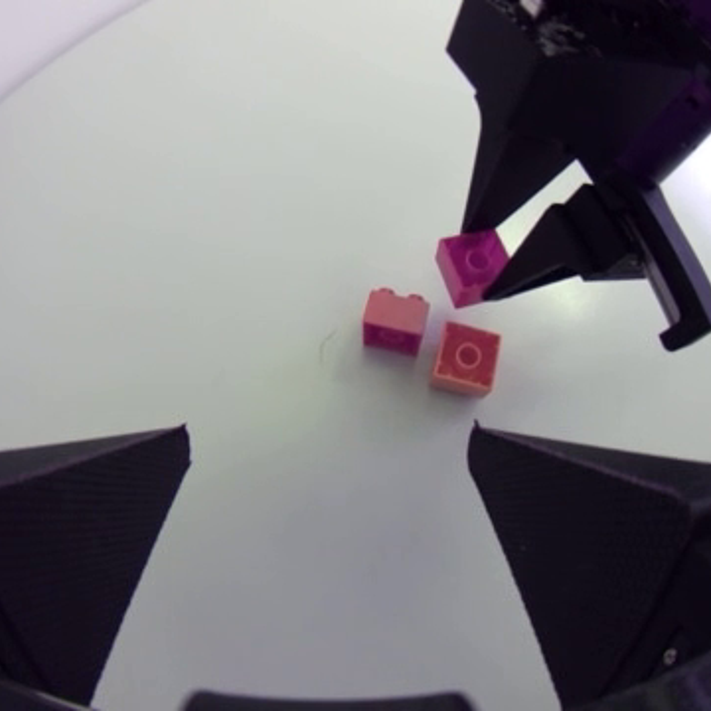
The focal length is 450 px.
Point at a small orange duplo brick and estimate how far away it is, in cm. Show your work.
Pixel: (467, 362)
Edge pixels: (436, 352), (494, 367)
Span in the image = √((494 − 436)² + (367 − 352)²) = 60 px
Actual span ≈ 3.2 cm
Depth = focal length × actual span / span in the image = 450 × 3.2 / 60 = 24.0 cm
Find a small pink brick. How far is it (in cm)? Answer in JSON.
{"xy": [471, 253], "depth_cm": 21.1}
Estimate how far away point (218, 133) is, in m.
0.34
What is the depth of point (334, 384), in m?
0.24
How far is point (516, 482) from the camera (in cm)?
8.5
